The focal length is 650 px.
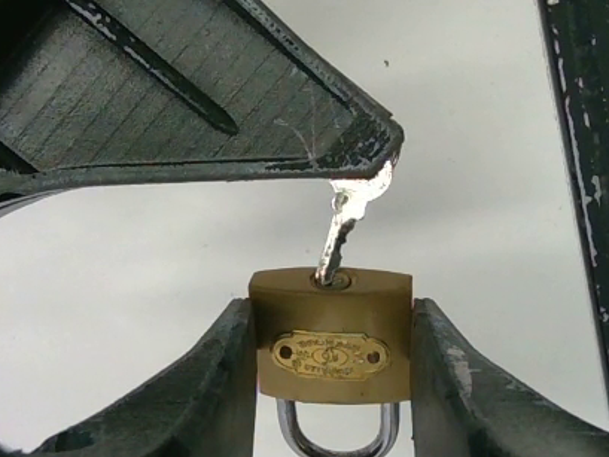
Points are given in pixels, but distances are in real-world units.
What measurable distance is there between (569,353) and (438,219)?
112 mm

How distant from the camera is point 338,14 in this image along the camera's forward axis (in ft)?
1.301

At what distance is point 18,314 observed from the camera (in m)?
0.694

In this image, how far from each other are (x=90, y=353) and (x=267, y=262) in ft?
0.848

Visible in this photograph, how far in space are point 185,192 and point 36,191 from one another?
15.10 inches

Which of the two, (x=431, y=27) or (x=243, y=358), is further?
(x=431, y=27)

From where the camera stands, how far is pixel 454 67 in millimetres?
367

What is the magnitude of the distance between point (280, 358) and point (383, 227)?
11.29 inches

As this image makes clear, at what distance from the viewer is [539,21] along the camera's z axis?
33.4cm

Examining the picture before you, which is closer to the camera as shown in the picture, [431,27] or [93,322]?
[431,27]

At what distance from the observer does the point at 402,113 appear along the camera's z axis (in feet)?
1.288

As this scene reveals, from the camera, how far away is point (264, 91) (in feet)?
0.447

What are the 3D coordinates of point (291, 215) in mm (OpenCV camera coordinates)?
(-9, -10, 460)

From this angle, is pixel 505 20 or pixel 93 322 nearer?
pixel 505 20

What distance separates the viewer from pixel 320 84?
13.7 centimetres

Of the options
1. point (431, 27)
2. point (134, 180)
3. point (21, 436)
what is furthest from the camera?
point (21, 436)

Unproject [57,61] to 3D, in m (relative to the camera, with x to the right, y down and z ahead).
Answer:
(-0.050, -0.034, 0.133)

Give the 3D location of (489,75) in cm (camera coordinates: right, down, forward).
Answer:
(10.5, -8.7, 35.7)

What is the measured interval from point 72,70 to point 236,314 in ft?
0.197

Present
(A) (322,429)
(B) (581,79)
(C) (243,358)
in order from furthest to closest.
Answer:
(A) (322,429) → (B) (581,79) → (C) (243,358)

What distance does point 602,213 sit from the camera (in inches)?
13.50

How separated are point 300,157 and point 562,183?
0.257 meters

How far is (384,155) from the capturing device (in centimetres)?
14.0
